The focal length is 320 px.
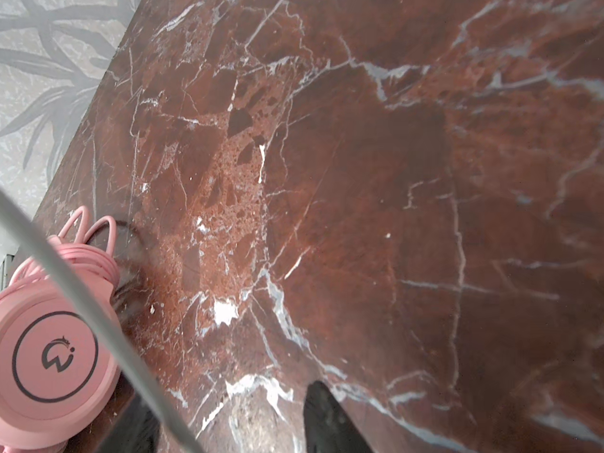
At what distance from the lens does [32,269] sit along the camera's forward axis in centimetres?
20.8

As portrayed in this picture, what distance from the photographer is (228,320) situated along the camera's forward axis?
186 mm

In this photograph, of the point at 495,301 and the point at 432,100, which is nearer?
the point at 495,301

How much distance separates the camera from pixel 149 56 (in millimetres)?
400

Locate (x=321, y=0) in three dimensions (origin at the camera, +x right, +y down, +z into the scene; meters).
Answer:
(0.011, -0.145, 0.223)

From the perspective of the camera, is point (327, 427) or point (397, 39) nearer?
point (327, 427)

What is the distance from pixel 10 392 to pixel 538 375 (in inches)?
9.73

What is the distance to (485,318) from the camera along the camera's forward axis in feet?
0.414

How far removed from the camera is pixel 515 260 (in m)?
0.127

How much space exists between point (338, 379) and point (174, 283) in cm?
13.5

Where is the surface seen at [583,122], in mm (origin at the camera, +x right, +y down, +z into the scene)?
(89, -33, 129)

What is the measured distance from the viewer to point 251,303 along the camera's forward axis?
180 millimetres

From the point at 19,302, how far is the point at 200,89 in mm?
218

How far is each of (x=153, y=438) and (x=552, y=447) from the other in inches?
4.29

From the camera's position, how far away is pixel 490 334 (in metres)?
0.124

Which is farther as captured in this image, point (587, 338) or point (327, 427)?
point (587, 338)

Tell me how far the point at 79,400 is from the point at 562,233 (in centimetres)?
25.7

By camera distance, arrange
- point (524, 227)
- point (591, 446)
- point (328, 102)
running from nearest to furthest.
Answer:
point (591, 446) → point (524, 227) → point (328, 102)

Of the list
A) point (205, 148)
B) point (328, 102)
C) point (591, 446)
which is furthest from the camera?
point (205, 148)

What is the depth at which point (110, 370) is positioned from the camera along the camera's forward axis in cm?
21.0

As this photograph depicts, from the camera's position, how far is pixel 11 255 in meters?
0.581

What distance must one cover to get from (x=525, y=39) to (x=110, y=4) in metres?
0.673

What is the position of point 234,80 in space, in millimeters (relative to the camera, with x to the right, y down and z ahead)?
(-57, -113, 257)
